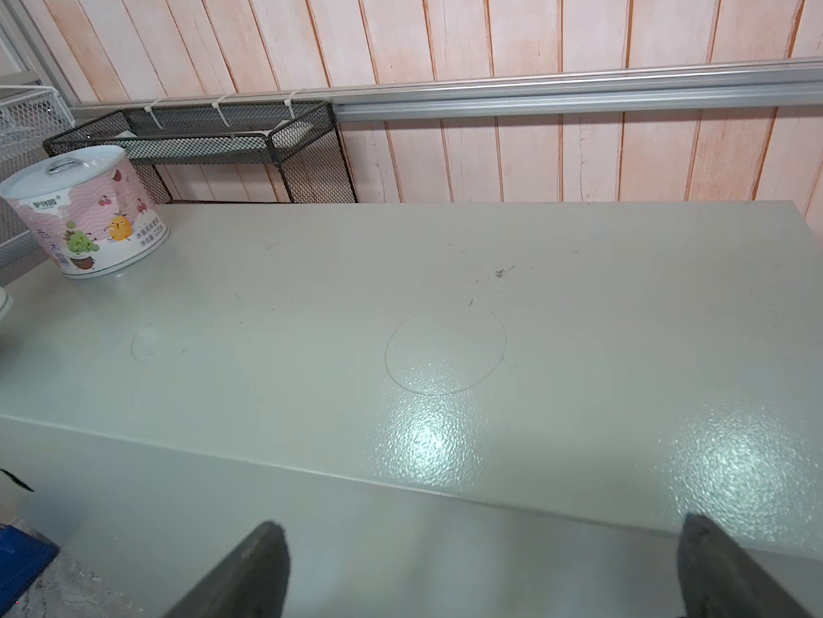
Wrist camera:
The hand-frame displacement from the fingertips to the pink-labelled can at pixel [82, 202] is 0.25 m left, 0.00 m up and 0.23 m forward.
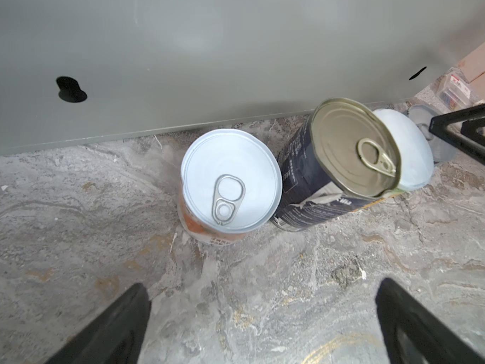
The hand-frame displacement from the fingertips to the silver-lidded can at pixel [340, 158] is 0.05 m right, 0.02 m up and 0.08 m forward.
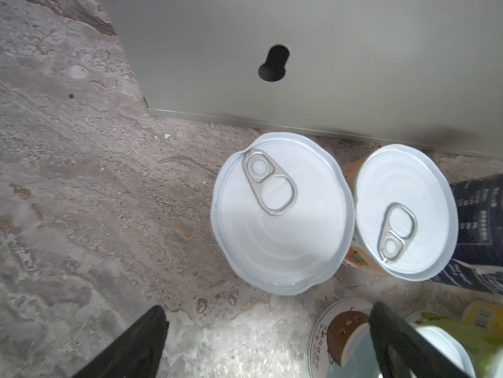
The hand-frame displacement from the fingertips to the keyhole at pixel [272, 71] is 0.00 m right, 0.09 m up and 0.08 m forward.
